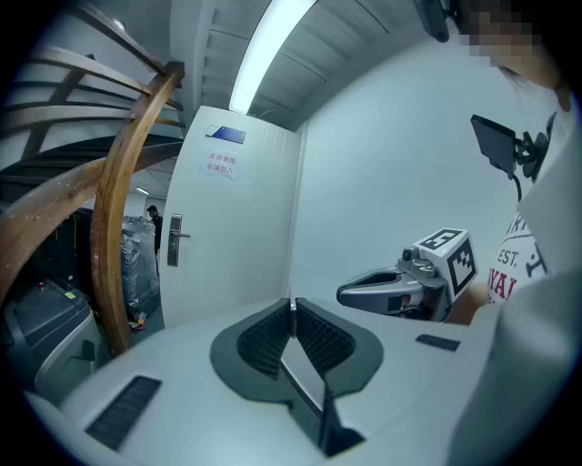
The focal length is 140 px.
At which pixel can you see the small blue sign, and how far away, in cm?
Answer:
(225, 134), 85.1 cm
What depth would a depth sensor at the camera report for the paper notice, in cm?
Answer:
85.3 cm
What's the distance from my viewpoint to the white door, in cm?
Answer:
92.0 cm
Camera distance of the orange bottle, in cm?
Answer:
can't see any orange bottle
Estimate how far from the lens the surface at (257, 149) is. Give it in cm.
Answer:
96.3 cm
Assess if the surface at (302, 205) is at a larger distance from the camera than the surface at (326, 168).
Answer:
yes
